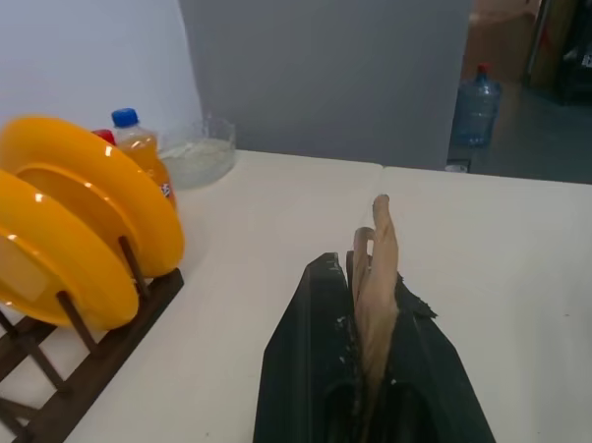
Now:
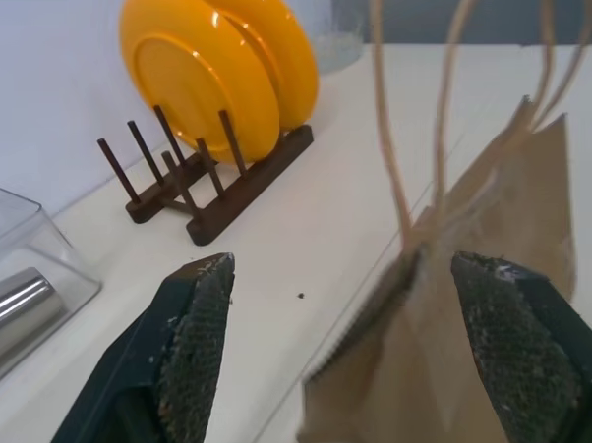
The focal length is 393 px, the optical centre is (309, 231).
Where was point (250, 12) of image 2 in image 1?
[94, 168]
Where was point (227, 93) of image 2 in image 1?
[65, 274]
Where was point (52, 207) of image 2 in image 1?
out of view
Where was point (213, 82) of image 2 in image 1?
[45, 262]
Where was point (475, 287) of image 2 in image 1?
on the gripper
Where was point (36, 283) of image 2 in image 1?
out of view
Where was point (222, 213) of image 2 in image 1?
[65, 415]
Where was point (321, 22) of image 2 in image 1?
[190, 123]
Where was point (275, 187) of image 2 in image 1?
[138, 358]
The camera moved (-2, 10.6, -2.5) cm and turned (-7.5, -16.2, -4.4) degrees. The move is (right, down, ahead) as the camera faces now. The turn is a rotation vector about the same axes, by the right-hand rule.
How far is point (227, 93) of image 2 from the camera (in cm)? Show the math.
In image 1: (65, 274)
Lens distortion: small
Corrected for the turn = (65, 274) rotated by (7.5, 16.2, 4.4) degrees = (199, 207)
Shift in y = 207 - 93 = 114 px
Pixels from centre = 207 - 231 = -24 px
Depth = (focal length · move down - pixels from centre · move ahead) / shift = (393 · 10.6 - (-24) · (-2.5)) / 114 = (4165.8 - 60) / 114 = 4105.8 / 114 = 36.0 cm
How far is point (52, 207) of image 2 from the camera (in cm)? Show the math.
In image 1: out of view, so can't triangulate
Estimated depth ≈ 44.7 cm
